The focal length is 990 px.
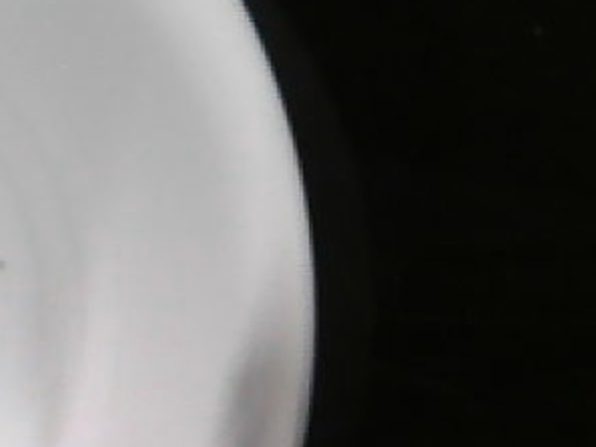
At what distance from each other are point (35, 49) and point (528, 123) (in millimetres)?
76

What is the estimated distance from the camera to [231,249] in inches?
5.49

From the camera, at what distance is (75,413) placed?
152mm

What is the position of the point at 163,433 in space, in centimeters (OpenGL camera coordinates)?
(-2.0, -3.2, -14.6)

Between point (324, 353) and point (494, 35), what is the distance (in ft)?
0.169

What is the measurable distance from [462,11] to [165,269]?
5.6 centimetres

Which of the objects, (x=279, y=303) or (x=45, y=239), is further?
(x=45, y=239)

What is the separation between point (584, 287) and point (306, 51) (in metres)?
0.052

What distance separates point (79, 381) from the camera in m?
0.152

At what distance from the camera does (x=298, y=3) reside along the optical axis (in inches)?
5.99

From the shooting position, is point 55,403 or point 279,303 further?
point 55,403

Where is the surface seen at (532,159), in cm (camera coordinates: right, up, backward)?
(3.2, 0.9, -14.4)

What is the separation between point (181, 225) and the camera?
5.73 inches

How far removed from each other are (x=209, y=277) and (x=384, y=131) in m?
0.033

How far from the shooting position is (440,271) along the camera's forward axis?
14.6 centimetres

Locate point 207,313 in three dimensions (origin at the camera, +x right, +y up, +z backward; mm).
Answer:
(-13, -13, -143)

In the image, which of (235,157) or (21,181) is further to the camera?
(21,181)

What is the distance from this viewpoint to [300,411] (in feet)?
0.416

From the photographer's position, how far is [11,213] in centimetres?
15.7

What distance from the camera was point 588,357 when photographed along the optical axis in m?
0.141
